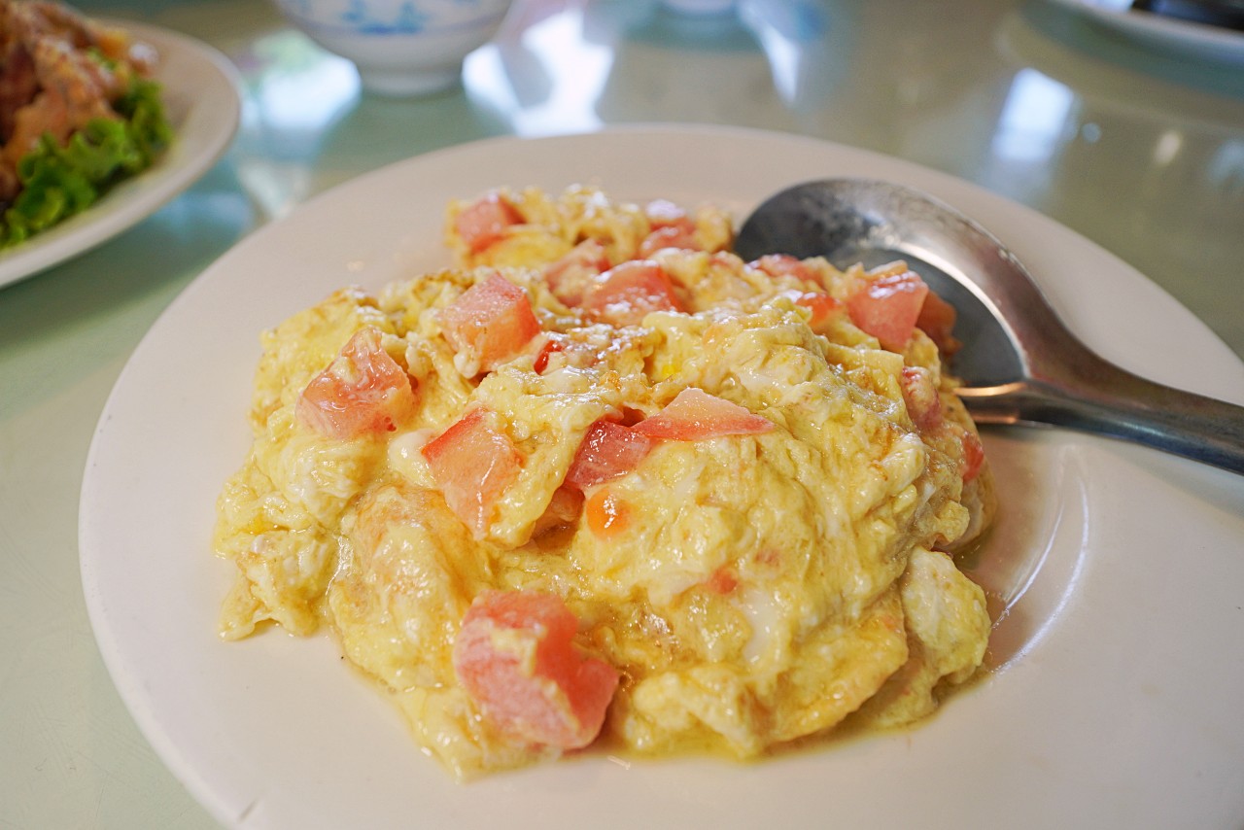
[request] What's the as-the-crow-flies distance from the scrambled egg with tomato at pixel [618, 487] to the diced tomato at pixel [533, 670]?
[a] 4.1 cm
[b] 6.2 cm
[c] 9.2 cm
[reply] [a] 4.1 cm
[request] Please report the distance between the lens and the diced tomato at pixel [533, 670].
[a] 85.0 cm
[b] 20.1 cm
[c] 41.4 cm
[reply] [b] 20.1 cm
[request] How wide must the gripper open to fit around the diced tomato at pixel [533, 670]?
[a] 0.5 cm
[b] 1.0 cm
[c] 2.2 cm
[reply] [c] 2.2 cm
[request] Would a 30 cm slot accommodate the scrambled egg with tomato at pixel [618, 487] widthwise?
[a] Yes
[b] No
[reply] [a] Yes
